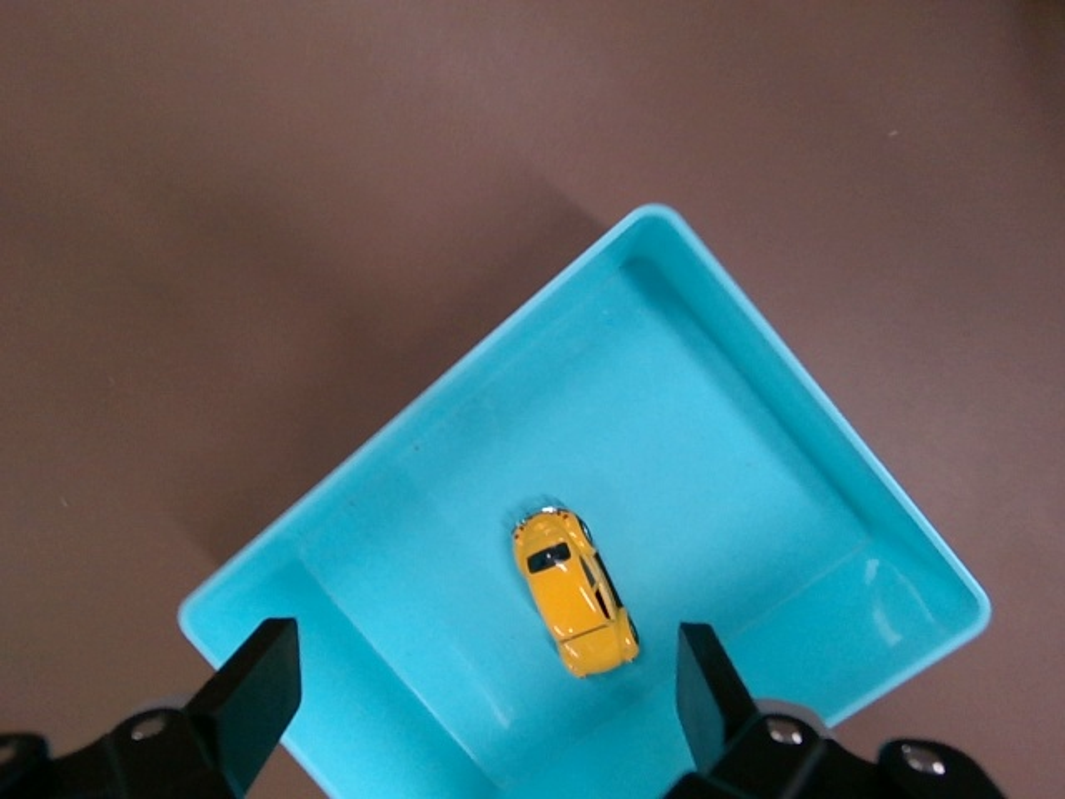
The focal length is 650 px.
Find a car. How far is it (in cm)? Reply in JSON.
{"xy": [574, 595], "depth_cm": 37.0}
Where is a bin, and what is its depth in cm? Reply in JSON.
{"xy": [774, 358], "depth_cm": 29.3}
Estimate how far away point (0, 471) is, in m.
0.444
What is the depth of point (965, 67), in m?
0.341
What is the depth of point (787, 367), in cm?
28.4
